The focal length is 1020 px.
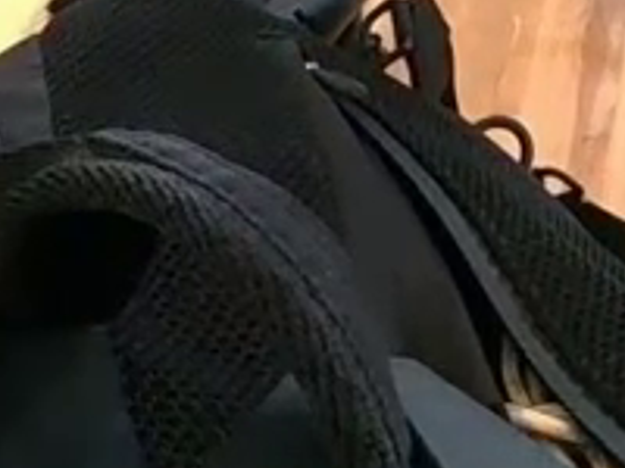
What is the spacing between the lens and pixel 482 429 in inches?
3.38

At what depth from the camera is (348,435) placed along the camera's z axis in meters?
0.082

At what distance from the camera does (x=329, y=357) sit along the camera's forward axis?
83 mm

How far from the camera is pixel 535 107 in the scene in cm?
51.5

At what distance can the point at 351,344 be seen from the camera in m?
0.084

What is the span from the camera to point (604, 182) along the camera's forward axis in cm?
48.5

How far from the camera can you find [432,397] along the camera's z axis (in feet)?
0.301

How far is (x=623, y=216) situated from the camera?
0.470 metres

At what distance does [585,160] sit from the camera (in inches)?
19.42
